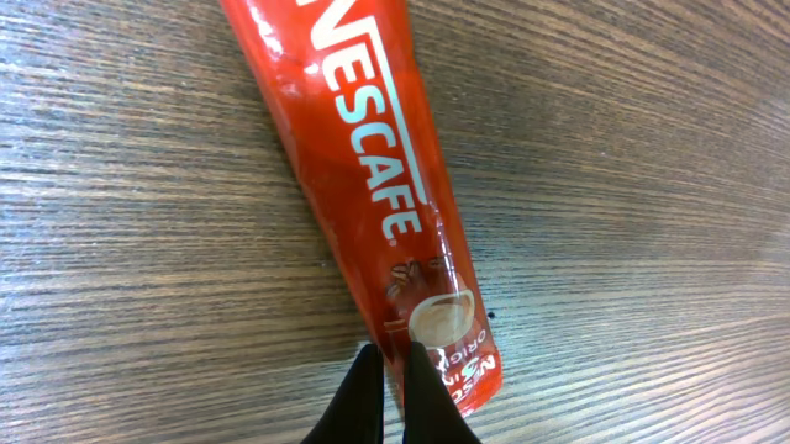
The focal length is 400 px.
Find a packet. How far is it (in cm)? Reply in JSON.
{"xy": [327, 47], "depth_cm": 6.2}
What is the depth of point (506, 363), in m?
0.130
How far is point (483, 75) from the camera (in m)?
0.088
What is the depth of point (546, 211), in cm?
11.2
